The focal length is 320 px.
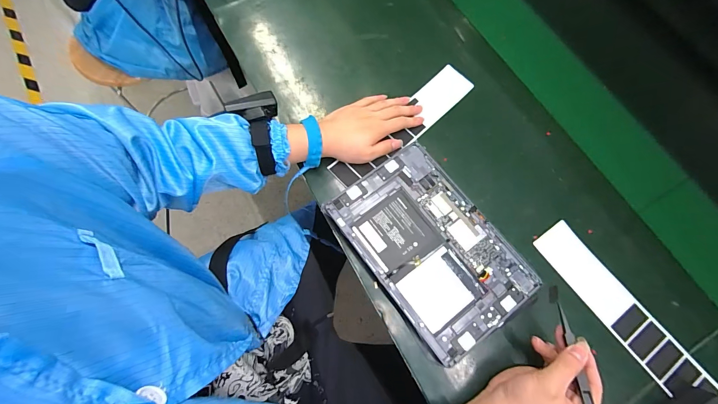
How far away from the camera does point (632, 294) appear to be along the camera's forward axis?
422 millimetres

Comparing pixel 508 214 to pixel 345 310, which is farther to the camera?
pixel 345 310

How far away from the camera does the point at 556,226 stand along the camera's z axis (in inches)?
17.67

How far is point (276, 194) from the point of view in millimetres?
1219

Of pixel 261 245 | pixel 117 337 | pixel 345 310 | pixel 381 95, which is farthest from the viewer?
pixel 345 310

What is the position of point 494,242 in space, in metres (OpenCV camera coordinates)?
(0.181, 0.054, 0.426)

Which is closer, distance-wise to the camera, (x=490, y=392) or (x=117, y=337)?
(x=117, y=337)

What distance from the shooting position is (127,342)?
0.716 ft

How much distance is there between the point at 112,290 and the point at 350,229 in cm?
26.4

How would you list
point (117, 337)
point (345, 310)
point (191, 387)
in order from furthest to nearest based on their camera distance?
point (345, 310) > point (191, 387) > point (117, 337)

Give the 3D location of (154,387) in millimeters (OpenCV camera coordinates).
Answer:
(-144, 130, 224)

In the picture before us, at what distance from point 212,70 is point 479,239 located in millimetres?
868

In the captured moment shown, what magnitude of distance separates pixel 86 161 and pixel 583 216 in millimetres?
588

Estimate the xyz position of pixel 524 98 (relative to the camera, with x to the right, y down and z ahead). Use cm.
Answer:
(27.1, -16.9, 52.1)

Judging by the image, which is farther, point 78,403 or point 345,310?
point 345,310

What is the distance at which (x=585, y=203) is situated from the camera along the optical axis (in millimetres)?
462

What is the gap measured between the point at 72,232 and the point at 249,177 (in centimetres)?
20.7

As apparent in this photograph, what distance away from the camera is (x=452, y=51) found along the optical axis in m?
0.541

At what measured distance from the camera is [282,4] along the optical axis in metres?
0.580

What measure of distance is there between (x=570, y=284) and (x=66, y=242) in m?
0.529

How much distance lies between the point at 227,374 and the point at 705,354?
566 millimetres

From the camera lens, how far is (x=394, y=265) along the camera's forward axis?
1.357 feet

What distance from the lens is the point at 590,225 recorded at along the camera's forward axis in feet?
1.477
